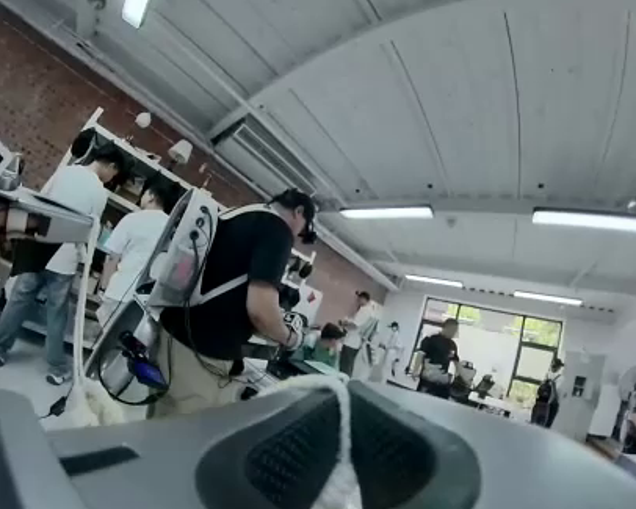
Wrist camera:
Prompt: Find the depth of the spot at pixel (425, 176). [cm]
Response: 238.3 cm

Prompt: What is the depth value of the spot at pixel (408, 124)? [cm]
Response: 185.0 cm

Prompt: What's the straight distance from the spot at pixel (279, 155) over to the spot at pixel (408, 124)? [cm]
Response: 151.4 cm

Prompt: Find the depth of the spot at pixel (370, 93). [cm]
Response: 171.6 cm

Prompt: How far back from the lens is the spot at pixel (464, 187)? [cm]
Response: 223.7 cm

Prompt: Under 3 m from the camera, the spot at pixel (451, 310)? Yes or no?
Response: no

